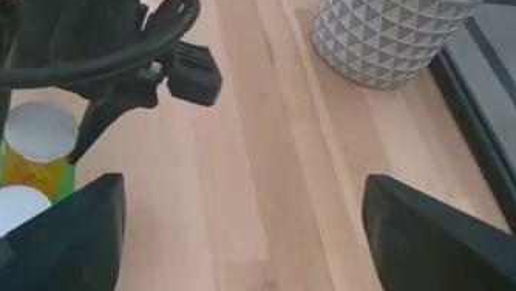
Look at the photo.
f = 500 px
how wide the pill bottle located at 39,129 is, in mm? 38 mm
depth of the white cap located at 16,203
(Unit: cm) 30.4 cm
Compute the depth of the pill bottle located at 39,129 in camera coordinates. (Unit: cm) 30.9 cm
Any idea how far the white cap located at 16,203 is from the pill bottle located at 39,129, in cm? 4.7 cm
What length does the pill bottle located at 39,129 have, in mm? 54 mm
